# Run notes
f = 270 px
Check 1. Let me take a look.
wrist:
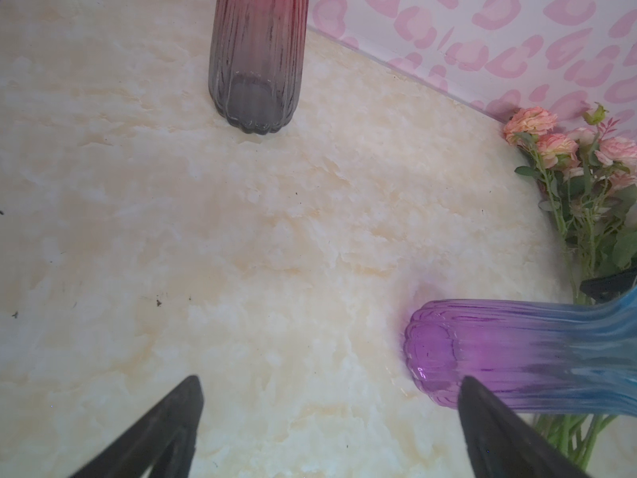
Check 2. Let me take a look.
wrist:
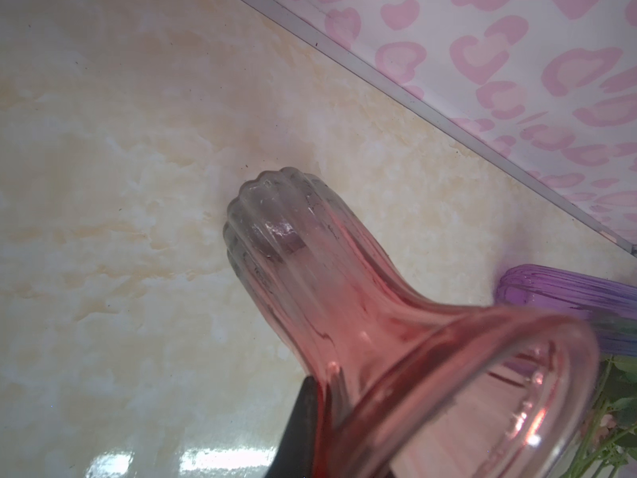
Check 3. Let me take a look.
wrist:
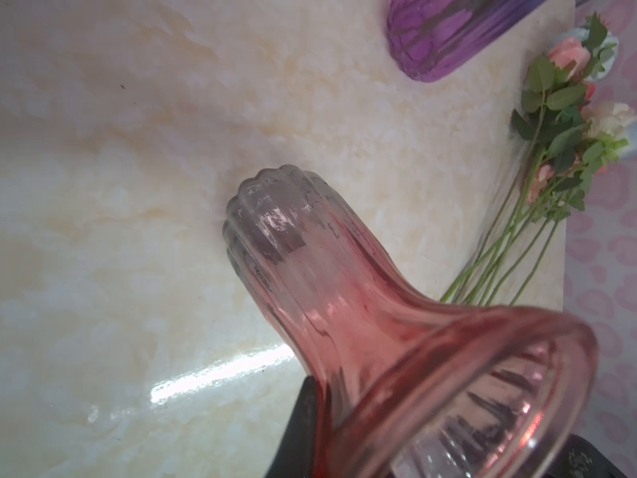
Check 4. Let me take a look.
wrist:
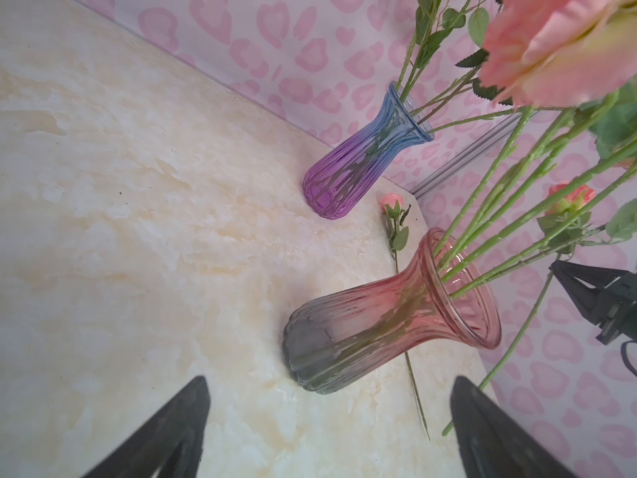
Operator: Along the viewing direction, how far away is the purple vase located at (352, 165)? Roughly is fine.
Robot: 44 cm.
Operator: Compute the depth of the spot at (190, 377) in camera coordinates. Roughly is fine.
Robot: 26 cm.
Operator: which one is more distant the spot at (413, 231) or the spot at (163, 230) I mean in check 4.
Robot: The spot at (413, 231).
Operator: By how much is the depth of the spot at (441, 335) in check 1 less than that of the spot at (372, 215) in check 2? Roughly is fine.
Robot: 5 cm.
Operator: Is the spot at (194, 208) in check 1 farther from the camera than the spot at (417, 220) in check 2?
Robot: Nope.
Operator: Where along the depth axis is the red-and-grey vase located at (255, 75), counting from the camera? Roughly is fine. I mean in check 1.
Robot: 27 cm.
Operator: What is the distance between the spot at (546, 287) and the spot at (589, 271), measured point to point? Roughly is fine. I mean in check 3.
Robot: 15 cm.
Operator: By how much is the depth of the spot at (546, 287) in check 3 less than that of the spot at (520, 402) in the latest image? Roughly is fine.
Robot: 9 cm.
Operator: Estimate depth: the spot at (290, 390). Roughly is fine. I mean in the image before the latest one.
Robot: 28 cm.
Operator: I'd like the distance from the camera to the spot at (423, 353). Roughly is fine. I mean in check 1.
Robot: 27 cm.
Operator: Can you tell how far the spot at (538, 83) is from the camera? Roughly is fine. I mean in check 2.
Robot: 30 cm.
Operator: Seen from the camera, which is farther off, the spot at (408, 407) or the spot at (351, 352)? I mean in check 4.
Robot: The spot at (408, 407).
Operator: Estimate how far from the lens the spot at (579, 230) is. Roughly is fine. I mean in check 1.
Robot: 44 cm.
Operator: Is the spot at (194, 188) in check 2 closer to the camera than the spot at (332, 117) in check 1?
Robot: Yep.
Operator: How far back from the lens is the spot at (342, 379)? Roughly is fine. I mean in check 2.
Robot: 7 cm.
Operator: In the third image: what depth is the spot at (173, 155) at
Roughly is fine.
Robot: 22 cm.
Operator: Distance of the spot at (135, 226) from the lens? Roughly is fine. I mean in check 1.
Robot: 26 cm.
